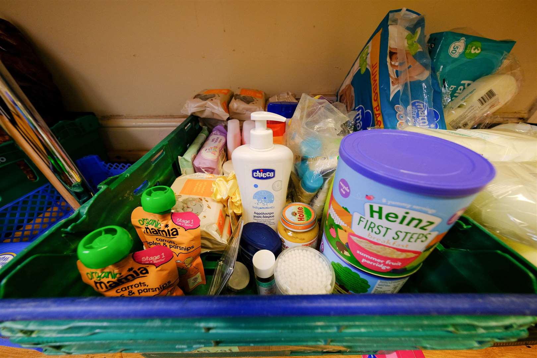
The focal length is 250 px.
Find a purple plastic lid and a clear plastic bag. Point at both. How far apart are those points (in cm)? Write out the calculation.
Purple plastic lid: pixel (415, 162), depth ≈ 19.6 cm
Clear plastic bag: pixel (315, 148), depth ≈ 32.1 cm
Offset in the image plane ≈ 6.3 cm
Depth offset = 32.1 - 19.6 = 12.5 cm
Distance = sqrt(offset in the image plane^2 + depth offset^2) = sqrt(6.3^2 + 12.5^2) = 14.0 cm
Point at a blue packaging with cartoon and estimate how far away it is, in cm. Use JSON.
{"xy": [394, 78], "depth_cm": 33.4}
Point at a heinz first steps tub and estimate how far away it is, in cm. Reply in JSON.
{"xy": [398, 200], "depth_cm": 18.3}
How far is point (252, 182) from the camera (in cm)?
30.6
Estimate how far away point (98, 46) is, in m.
0.461
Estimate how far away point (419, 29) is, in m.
0.345
